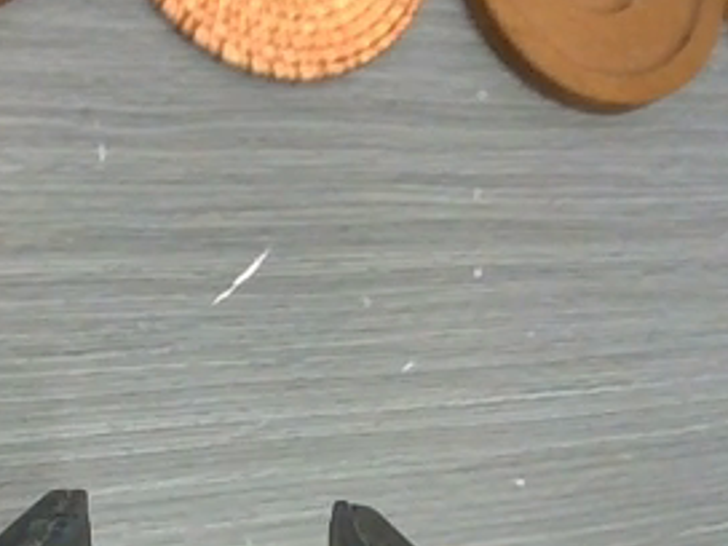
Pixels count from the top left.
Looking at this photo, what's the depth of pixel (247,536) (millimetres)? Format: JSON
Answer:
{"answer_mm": 303}
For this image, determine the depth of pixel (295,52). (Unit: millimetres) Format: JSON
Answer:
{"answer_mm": 342}
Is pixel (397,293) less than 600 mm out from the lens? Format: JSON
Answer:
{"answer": true}
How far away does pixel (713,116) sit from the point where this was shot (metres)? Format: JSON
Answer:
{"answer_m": 0.420}
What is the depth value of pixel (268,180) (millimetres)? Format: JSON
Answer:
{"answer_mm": 333}
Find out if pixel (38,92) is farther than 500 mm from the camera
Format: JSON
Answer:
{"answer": false}
